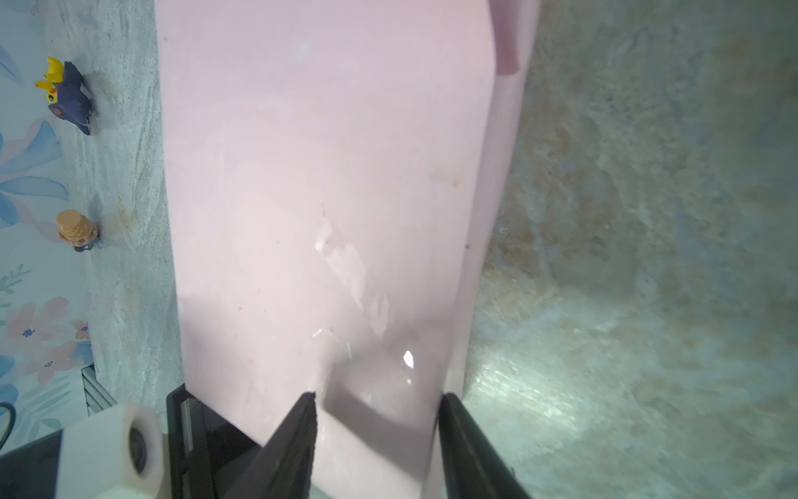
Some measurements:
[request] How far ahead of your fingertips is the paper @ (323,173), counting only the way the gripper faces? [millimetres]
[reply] 21 millimetres or so.
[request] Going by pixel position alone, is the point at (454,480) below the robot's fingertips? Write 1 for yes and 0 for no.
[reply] 1.
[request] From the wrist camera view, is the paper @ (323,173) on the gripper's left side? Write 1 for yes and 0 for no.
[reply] 1
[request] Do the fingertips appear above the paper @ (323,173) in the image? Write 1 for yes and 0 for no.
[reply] 0.
